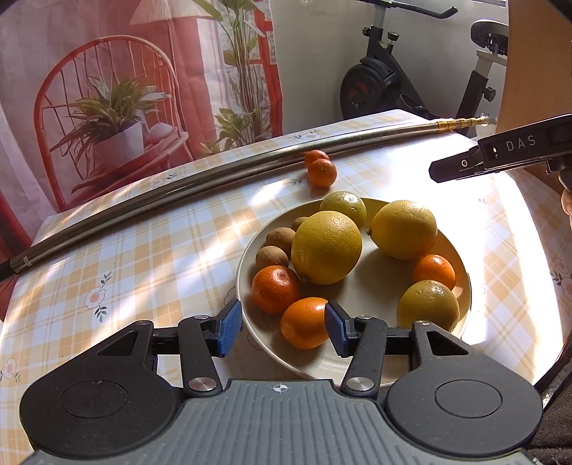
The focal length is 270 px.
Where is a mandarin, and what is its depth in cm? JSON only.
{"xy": [304, 324], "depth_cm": 16.1}
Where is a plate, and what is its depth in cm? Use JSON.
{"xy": [247, 272], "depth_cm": 22.4}
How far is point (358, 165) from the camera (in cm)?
38.5
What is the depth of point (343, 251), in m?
0.196
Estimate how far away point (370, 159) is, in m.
0.397
